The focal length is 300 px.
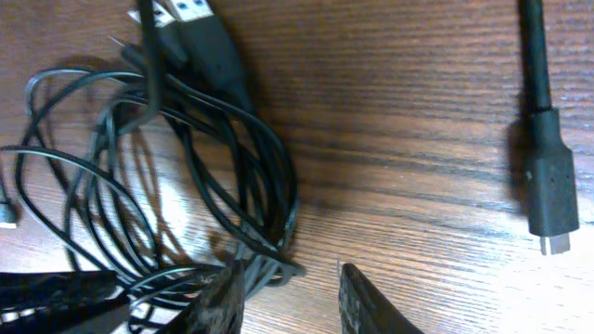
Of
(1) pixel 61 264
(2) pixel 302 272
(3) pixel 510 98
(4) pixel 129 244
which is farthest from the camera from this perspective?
(1) pixel 61 264

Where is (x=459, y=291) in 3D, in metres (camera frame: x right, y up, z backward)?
(0.060, -0.045, -0.107)

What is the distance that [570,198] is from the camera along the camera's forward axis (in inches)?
3.18

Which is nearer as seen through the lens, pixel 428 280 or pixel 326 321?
pixel 428 280

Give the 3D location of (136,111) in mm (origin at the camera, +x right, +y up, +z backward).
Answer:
(-72, 25, -138)

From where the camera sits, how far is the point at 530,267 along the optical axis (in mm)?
96

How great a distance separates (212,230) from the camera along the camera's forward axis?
0.14 meters

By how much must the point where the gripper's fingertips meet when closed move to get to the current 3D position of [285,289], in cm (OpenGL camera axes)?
(-0.4, -2.1, -4.2)

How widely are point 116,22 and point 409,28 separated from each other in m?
0.12

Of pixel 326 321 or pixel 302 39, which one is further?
pixel 326 321

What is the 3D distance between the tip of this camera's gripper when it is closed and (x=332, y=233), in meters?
0.03

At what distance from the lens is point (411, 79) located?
9.4 centimetres

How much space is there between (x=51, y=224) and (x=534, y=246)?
248 mm

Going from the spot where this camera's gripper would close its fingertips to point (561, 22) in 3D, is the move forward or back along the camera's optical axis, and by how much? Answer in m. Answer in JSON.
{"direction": "back", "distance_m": 0.018}

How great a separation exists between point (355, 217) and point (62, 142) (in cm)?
16.5

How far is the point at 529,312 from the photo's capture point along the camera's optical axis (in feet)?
0.33

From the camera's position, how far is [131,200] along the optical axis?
154mm

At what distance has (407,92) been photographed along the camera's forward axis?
95mm

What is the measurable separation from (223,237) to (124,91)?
7.9 centimetres

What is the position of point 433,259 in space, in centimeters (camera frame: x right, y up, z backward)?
(5.0, -3.3, -10.7)

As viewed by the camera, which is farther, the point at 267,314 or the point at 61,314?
the point at 267,314

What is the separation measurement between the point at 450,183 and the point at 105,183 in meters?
0.16

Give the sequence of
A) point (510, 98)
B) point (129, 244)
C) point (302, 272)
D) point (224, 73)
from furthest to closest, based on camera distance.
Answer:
1. point (129, 244)
2. point (302, 272)
3. point (224, 73)
4. point (510, 98)

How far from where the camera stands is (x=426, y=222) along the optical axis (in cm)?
10.5

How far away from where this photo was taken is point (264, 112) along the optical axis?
0.12 m

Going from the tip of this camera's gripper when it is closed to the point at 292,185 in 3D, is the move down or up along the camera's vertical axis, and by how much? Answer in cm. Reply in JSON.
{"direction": "up", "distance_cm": 2.7}
